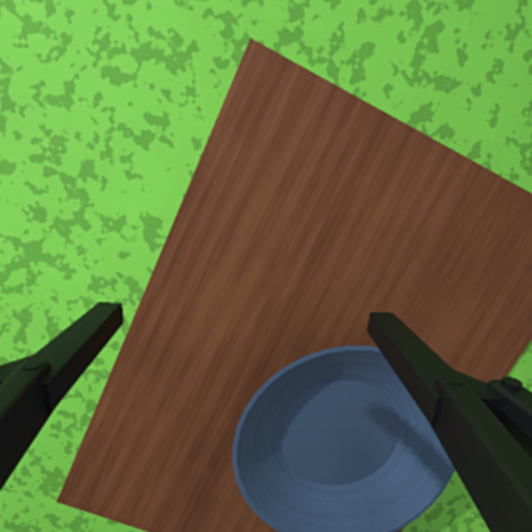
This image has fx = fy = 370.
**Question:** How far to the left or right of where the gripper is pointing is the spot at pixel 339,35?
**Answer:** Right: 5.2 cm.

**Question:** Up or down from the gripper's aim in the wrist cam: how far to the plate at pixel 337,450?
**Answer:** Down: 14.2 cm.

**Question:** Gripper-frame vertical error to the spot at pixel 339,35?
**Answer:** Up: 12.8 cm.

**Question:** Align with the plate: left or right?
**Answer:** Right.

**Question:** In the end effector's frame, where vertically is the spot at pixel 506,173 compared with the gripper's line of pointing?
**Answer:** Up: 5.2 cm.

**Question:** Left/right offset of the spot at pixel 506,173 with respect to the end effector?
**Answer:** Right: 16.4 cm.

